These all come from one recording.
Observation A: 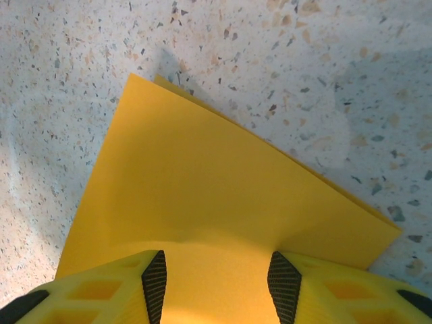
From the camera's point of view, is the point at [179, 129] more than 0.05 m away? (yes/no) Yes
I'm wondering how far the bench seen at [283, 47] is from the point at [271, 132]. I get 0.025 m.
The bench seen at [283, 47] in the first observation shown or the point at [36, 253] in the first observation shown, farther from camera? the point at [36, 253] in the first observation shown
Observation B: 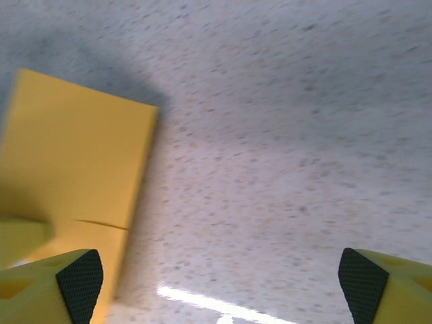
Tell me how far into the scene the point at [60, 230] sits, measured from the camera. Estimated at 0.193 m.
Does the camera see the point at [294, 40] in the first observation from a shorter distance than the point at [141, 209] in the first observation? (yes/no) Yes
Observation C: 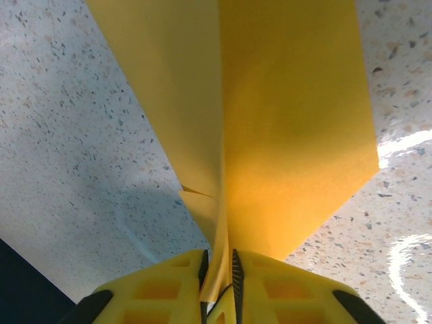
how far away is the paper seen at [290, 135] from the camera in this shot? About 0.099 m from the camera.
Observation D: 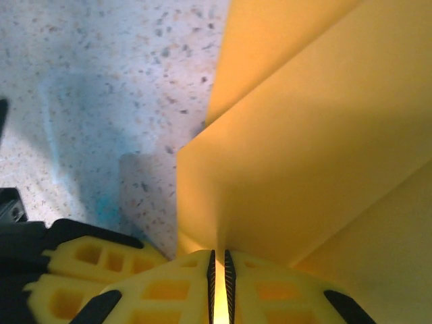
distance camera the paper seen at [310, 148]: The paper seen at [310, 148] sits about 0.067 m away.
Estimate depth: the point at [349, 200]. The point at [349, 200] sits about 0.065 m away.
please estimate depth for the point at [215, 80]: Somewhere near 0.082 m.
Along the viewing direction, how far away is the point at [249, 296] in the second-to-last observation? The camera is 0.061 m from the point at [249, 296] in the second-to-last observation.
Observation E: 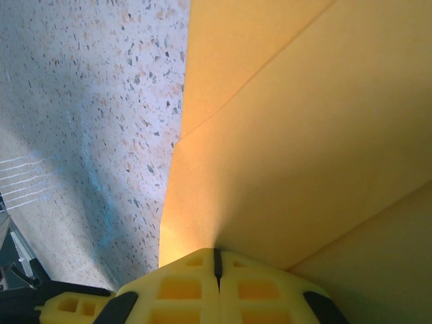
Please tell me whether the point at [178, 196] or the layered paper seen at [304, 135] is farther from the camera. It would be the point at [178, 196].
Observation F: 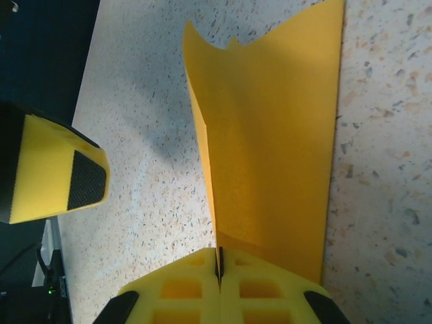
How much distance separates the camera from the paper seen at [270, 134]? The paper seen at [270, 134] sits about 0.113 m away.
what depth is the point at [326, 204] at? 0.092 m, roughly.
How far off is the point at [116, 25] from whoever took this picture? Around 0.372 m.
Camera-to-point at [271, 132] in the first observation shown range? Roughly 0.083 m from the viewpoint.
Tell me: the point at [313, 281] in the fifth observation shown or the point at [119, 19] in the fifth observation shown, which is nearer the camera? That would be the point at [313, 281] in the fifth observation shown.
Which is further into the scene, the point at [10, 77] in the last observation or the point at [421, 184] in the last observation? I'd go with the point at [10, 77] in the last observation.
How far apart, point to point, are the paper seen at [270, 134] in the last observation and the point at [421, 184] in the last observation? ~0.056 m
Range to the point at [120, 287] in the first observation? 0.065 m from the camera.
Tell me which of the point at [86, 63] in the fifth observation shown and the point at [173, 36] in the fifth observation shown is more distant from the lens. Probably the point at [86, 63] in the fifth observation shown.
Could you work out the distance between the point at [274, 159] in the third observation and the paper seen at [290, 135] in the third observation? Estimated: 0.013 m.
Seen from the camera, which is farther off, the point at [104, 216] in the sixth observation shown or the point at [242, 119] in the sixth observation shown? The point at [104, 216] in the sixth observation shown is the more distant one.
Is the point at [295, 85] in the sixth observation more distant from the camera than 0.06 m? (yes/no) Yes
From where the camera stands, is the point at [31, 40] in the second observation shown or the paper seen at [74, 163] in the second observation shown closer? The paper seen at [74, 163] in the second observation shown.
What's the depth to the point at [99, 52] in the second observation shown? The camera is 0.257 m from the point at [99, 52] in the second observation shown.
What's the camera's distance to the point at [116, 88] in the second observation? 0.246 m.
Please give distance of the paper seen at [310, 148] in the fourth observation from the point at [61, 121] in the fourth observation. They're about 0.141 m apart.
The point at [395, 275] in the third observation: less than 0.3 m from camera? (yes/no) Yes
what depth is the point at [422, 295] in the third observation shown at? About 0.120 m.
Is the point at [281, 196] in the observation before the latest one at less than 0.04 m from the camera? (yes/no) No
